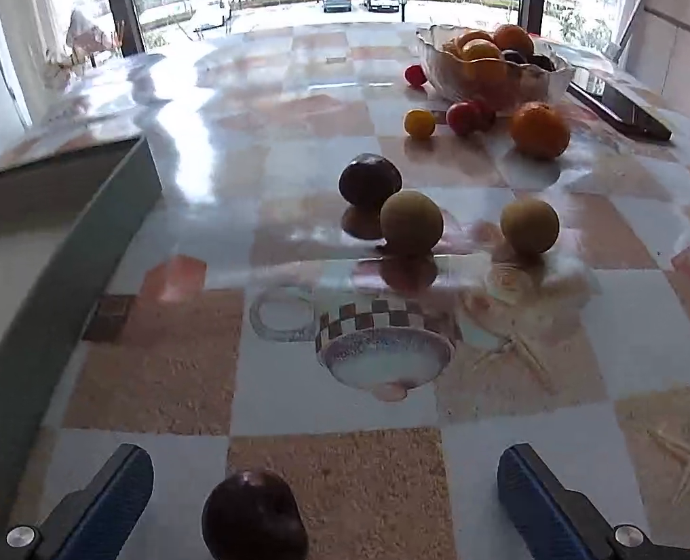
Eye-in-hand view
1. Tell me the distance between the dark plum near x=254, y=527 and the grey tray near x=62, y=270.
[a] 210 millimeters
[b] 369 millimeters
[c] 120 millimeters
[c] 120 millimeters
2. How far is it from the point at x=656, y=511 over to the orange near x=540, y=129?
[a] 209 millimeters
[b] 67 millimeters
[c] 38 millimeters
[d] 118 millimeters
[a] 209 millimeters
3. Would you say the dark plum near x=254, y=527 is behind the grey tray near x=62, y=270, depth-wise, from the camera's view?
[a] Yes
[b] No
[b] No
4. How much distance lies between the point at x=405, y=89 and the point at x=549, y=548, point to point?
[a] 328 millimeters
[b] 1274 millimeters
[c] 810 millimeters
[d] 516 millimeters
[a] 328 millimeters
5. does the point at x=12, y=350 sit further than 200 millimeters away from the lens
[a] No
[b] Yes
[a] No
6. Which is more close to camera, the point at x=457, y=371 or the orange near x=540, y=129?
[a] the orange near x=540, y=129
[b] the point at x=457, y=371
[b] the point at x=457, y=371
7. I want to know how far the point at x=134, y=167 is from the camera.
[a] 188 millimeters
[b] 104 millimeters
[a] 188 millimeters
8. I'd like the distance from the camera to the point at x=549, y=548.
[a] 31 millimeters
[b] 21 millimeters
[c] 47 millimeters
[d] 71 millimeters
[d] 71 millimeters
